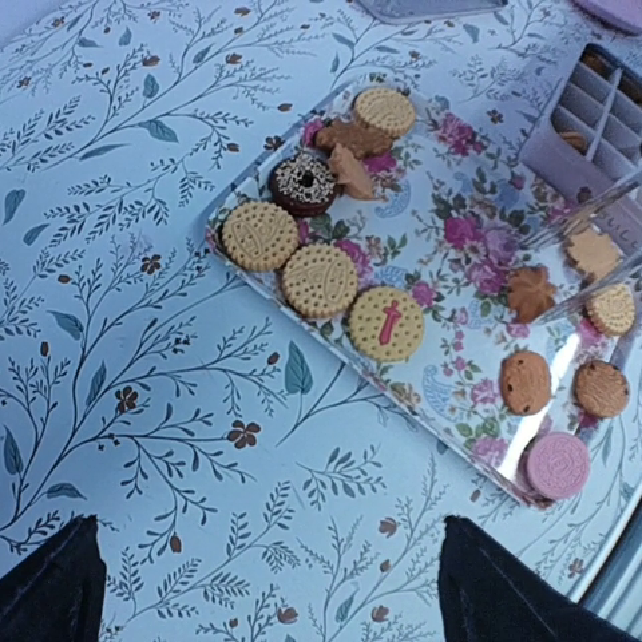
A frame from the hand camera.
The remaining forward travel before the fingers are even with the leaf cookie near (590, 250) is 21.5 cm.
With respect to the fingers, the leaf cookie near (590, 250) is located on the right.
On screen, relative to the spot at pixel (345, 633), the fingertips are higher.
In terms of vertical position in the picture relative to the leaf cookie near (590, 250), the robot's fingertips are further down.
